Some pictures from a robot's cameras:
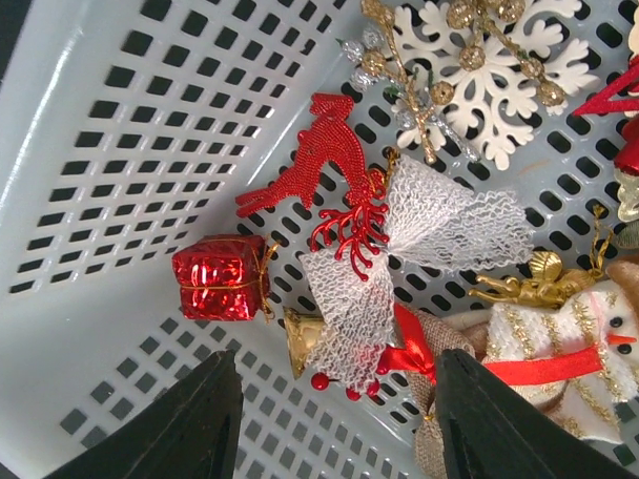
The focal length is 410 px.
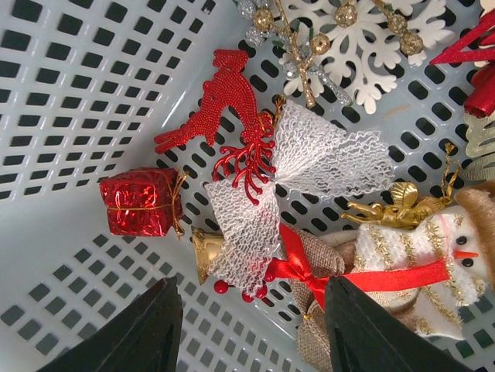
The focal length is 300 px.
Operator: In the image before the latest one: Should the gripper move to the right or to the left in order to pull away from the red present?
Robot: Right
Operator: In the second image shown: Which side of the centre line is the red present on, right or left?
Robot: Left
